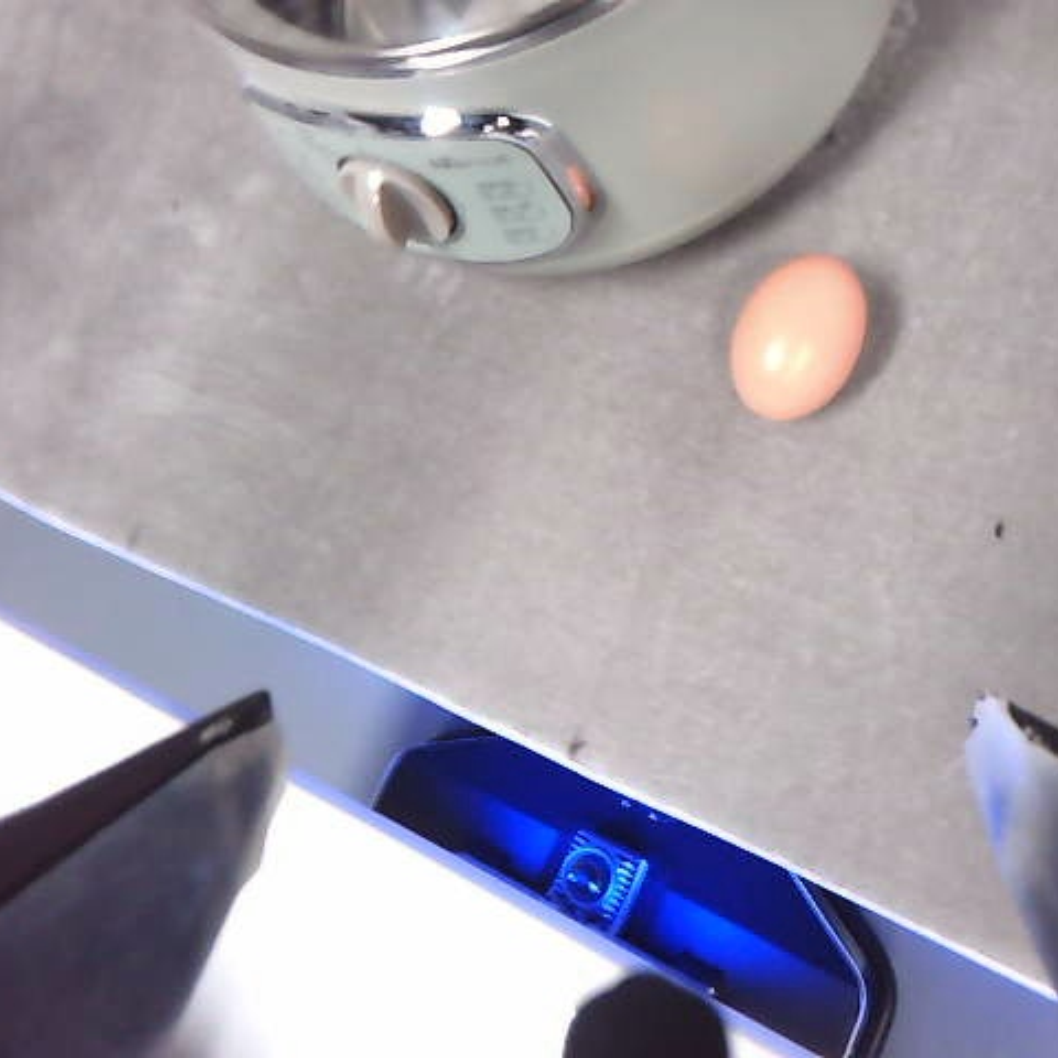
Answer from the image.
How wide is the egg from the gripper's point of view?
4.4 cm
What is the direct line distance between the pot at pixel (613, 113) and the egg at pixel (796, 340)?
9.2 cm
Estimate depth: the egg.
32.9 cm
